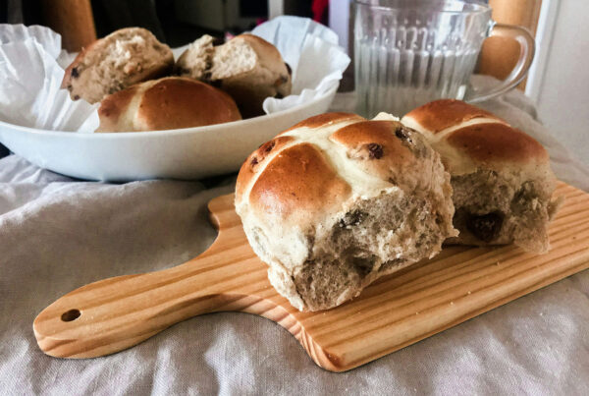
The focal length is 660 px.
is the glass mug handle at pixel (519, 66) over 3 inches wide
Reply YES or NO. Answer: NO
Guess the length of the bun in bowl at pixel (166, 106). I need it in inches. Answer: 2.8 inches
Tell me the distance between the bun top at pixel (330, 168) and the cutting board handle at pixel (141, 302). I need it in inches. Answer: 3.7 inches
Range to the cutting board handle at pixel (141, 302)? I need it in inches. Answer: 10.6 inches
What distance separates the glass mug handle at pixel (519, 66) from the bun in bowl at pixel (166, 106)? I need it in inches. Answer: 9.2 inches
